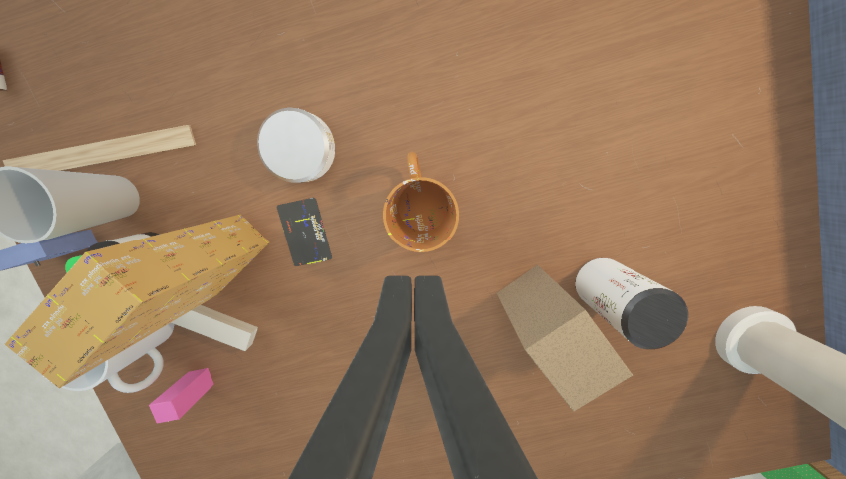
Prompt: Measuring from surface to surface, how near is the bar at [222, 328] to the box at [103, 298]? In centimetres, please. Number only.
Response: 2.6

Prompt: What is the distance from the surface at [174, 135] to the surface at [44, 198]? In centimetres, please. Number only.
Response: 15.2

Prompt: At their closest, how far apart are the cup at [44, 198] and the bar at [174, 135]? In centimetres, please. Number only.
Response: 1.8

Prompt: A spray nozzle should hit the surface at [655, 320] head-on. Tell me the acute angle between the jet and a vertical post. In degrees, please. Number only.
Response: 0

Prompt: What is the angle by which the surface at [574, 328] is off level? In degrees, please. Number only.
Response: 0

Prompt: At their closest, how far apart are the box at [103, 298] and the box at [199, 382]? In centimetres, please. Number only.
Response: 11.9

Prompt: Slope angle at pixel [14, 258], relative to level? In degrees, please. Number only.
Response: 0

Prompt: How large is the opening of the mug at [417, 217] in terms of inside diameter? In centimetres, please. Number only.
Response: 7.3

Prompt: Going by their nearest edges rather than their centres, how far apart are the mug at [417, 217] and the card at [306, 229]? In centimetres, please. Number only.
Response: 10.0

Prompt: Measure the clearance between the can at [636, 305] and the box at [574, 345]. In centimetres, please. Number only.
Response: 1.9

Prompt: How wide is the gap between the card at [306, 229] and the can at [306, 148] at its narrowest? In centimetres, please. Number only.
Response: 2.2

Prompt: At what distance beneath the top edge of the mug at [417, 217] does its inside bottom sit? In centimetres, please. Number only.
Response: 8.5

